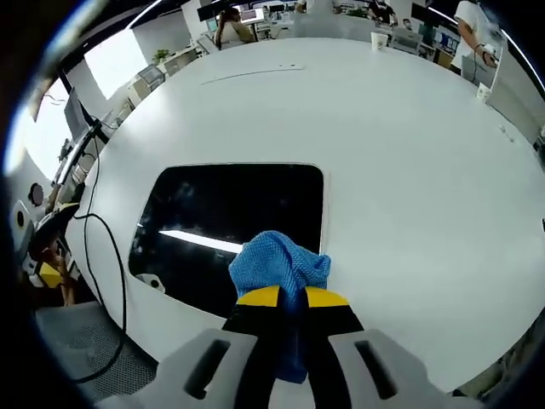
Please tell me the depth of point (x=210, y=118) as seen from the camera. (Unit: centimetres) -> 27.1cm.
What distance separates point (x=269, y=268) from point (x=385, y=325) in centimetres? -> 10.9cm.
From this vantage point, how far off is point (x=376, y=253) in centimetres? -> 13.3cm.
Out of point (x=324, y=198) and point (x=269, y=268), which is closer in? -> Point (x=269, y=268).
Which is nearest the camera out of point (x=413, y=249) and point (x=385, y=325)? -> Point (x=385, y=325).
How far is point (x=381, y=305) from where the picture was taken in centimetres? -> 11.4cm.
